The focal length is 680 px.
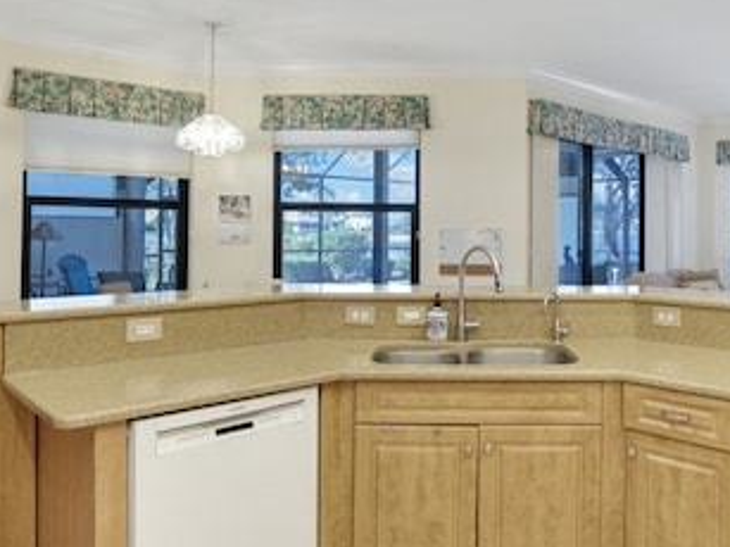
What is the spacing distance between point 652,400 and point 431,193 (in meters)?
3.59

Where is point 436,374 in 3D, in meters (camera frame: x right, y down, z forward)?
(0.25, 0.34, 2.33)

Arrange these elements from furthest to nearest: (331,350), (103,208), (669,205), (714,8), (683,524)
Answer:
(669,205) → (103,208) → (714,8) → (331,350) → (683,524)

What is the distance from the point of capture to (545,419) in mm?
2321

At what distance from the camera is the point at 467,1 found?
3.92 metres

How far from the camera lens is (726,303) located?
2.56 m

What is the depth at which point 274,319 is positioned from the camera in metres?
2.93

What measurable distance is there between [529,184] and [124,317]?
3.86 metres

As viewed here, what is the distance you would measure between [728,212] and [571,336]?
5988 millimetres

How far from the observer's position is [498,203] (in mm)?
5522

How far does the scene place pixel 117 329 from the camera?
259 cm

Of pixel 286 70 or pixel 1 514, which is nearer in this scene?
pixel 1 514

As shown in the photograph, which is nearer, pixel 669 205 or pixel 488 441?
pixel 488 441

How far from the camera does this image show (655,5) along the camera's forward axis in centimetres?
383

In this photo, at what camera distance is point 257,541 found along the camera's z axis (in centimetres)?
223

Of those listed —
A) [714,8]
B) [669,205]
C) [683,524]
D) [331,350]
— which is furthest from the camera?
[669,205]

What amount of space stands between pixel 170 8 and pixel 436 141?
2263 millimetres

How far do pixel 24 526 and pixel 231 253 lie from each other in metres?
3.51

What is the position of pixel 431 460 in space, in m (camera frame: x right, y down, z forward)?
(0.24, 0.63, 2.37)

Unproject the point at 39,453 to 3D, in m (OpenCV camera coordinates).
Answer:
(-1.02, 0.56, 2.38)

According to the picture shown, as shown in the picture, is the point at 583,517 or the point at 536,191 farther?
the point at 536,191

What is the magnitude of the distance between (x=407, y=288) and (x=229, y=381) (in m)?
1.03

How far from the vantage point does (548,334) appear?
9.38 feet
